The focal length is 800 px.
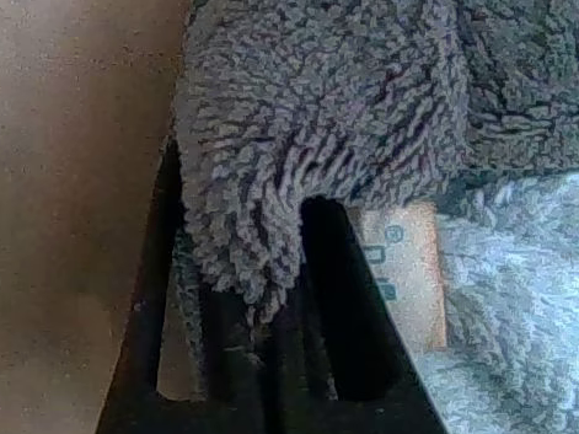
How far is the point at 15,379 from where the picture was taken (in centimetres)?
12.7

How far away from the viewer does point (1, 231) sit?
120mm

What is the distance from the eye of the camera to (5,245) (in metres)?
0.121

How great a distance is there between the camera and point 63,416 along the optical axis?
0.440 feet

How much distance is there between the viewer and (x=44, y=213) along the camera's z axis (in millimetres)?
124

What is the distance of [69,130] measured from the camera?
0.124 meters

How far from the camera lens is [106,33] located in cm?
12.5

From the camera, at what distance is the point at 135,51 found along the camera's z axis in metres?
0.129

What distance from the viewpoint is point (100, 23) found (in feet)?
0.407
